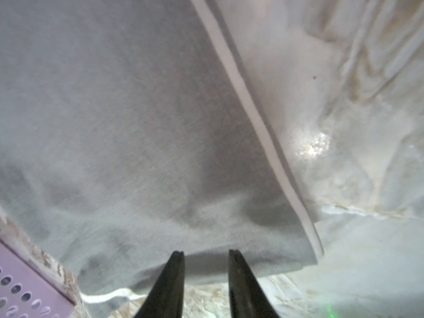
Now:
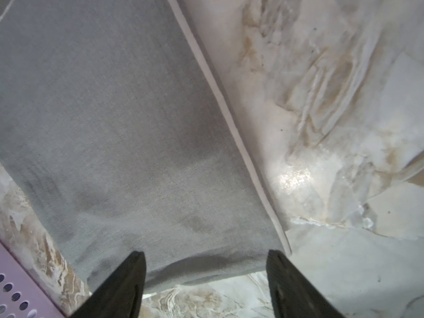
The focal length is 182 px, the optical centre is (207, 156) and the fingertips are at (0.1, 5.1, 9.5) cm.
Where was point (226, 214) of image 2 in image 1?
[231, 205]
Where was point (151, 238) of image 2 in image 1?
[141, 234]
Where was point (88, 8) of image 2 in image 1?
out of view
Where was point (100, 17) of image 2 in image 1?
out of view
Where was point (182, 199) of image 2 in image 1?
[171, 189]
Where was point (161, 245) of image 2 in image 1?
[153, 241]
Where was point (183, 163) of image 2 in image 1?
[165, 139]
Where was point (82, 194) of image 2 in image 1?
[50, 186]
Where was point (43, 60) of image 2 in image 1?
out of view
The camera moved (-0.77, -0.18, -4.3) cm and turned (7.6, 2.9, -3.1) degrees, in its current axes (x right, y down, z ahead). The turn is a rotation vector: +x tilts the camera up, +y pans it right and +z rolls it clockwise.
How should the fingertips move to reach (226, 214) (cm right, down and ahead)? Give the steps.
In image 1: (231, 205)
Lens distortion: small
With the camera's turn undone = (231, 205) rotated by (-7.6, -2.9, 3.1) degrees = (219, 233)
Disparity in y = 233 - 214 = 19 px
Pixels from centre = 233 - 156 = 77 px
Depth = (focal length * move down - pixels from centre * move ahead) / disparity = (182 * (-0.18) - 77 * (-4.3)) / 19 = (-32.76 - (-331.1)) / 19 = 298.34 / 19 = 15.7 cm
Right of the camera ~ 1.6 cm
Down from the camera ~ 4.7 cm
From the fingertips = (right, down, depth) - fingertips = (1.6, 4.7, 15.7) - (0.1, 5.1, 9.5) = (1.5, -0.4, 6.2) cm
Would the fingertips close on that exact spot? no
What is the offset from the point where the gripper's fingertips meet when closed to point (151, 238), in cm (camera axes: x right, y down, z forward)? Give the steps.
In image 1: (141, 234)
Lens distortion: small
With the camera's turn undone = (141, 234) rotated by (-7.6, -2.9, 3.1) degrees = (120, 262)
Disparity in x = 120 - 151 = -31 px
Pixels from centre = 120 - 207 = -87 px
Depth = (focal length * move right - pixels from centre * move ahead) / disparity = (182 * (-0.77) - (-87) * (-4.3)) / (-31) = (-140.14 - 374.1) / (-31) = -514.24 / (-31) = 16.6 cm
Right of the camera ~ -5.1 cm
Down from the camera ~ 7.0 cm
From the fingertips = (right, down, depth) - fingertips = (-5.1, 7.0, 16.6) - (0.1, 5.1, 9.5) = (-5.2, 1.9, 7.1) cm
Would the fingertips close on that exact spot? no
